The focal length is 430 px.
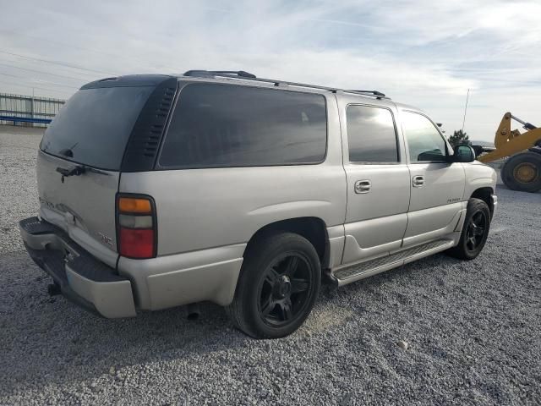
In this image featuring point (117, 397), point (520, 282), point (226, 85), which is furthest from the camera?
point (520, 282)

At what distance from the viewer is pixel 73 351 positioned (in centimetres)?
278

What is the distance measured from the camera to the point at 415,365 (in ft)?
9.30

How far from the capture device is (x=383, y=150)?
3.78 meters

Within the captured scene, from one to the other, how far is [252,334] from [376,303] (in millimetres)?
1319

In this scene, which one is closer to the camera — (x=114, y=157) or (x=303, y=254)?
(x=114, y=157)

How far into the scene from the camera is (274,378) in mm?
2617

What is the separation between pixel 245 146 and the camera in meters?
2.79

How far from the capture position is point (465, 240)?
500cm

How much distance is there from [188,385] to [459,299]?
2.69 meters

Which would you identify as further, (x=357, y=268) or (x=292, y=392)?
(x=357, y=268)

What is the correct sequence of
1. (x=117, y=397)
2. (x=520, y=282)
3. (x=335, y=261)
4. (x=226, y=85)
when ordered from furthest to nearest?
1. (x=520, y=282)
2. (x=335, y=261)
3. (x=226, y=85)
4. (x=117, y=397)

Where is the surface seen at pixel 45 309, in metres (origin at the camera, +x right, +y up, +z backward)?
(-1.73, -0.82, -3.30)

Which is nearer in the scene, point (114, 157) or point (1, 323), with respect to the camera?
point (114, 157)

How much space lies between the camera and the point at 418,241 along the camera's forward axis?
4266 millimetres

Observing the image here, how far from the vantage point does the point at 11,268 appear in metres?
3.98

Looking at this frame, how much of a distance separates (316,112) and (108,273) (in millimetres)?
1872

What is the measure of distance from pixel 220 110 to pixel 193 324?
5.25ft

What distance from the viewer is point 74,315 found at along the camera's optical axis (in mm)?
3223

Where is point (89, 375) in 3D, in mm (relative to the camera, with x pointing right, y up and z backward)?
(-1079, -1024, -2553)

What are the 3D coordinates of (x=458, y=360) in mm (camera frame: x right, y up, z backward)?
(1283, -1075, -2926)

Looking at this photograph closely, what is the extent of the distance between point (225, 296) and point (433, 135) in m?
2.95

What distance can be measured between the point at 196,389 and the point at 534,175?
13.0 m
